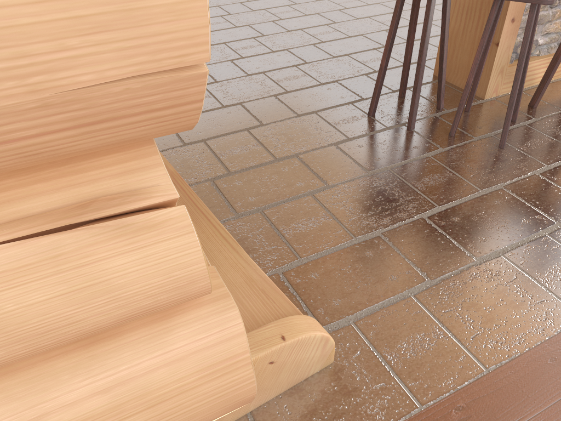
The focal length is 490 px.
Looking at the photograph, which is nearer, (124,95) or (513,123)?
(124,95)

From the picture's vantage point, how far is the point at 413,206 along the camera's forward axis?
2.50 m

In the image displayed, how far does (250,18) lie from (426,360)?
433cm

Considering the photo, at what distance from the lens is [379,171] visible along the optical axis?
9.08 ft

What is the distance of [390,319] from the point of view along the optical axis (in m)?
1.92

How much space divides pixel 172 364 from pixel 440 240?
175 cm

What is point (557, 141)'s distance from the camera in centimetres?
301

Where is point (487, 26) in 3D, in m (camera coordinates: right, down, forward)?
(1.16, -1.03, 2.72)

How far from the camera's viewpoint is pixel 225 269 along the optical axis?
6.16ft

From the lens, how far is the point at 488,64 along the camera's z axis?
3.38 metres

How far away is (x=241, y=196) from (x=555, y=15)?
2.67m

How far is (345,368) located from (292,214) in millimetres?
921

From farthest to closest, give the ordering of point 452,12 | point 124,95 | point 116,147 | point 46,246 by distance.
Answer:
point 452,12, point 116,147, point 46,246, point 124,95

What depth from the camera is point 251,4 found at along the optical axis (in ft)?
18.3

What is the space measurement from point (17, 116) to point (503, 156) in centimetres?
288

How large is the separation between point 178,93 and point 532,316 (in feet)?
6.06

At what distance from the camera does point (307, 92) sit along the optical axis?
364cm

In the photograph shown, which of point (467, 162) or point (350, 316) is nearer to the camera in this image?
point (350, 316)

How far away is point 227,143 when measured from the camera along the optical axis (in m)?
3.04

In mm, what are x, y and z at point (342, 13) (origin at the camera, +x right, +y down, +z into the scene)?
(669, -2112, 5226)

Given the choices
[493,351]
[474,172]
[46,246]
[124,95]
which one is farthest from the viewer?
[474,172]

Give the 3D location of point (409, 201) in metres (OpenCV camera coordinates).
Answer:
(0.67, -0.05, 2.54)

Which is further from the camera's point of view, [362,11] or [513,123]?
[362,11]
